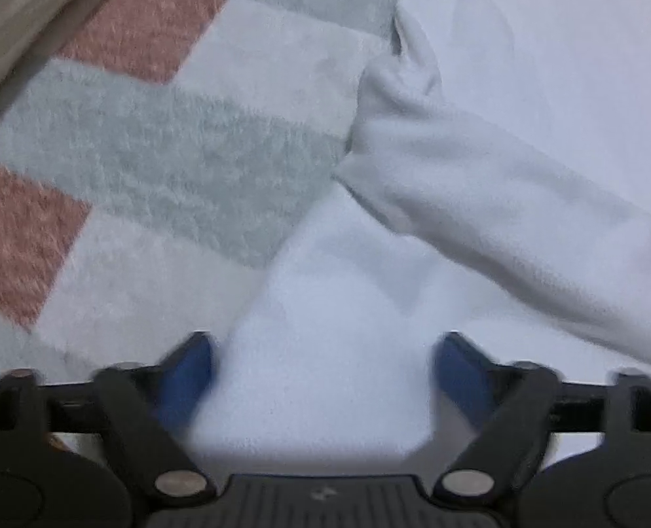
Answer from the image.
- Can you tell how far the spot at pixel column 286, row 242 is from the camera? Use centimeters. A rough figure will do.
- About 18cm
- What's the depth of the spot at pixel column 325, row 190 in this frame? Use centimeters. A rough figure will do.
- About 19cm
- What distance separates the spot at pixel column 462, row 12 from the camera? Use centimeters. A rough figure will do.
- About 24cm
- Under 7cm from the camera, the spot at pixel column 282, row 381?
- No
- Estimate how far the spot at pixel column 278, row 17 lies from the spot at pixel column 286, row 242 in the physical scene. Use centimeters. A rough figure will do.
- About 13cm
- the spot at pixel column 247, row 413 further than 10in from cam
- No
